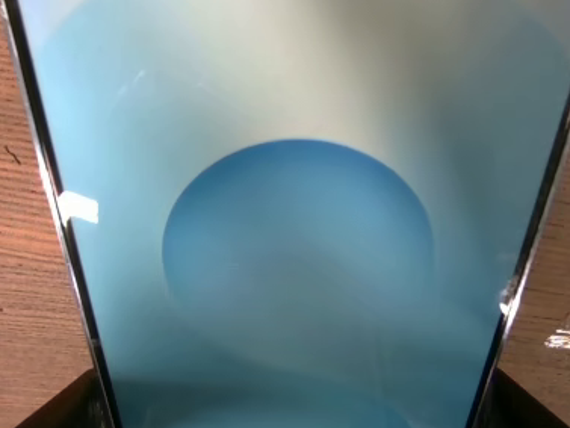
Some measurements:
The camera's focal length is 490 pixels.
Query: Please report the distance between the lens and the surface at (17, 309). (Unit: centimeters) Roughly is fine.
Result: About 18 cm.
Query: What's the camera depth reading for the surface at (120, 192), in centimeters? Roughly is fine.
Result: I'd estimate 7 cm.
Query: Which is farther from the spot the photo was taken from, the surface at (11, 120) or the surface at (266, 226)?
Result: The more distant is the surface at (11, 120).
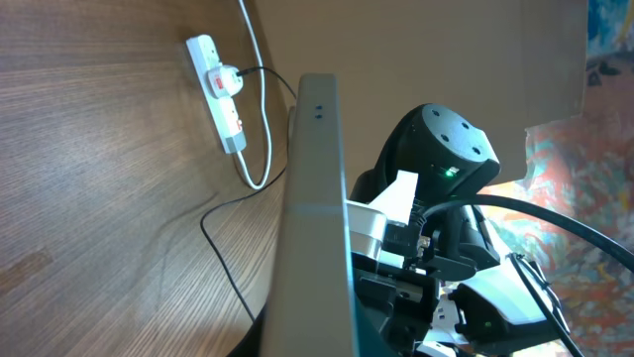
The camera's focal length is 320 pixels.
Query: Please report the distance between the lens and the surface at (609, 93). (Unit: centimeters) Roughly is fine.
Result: About 211 cm.
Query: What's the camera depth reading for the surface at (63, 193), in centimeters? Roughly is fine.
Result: I'd estimate 29 cm.
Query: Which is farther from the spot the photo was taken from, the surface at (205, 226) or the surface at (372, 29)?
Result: The more distant is the surface at (372, 29).
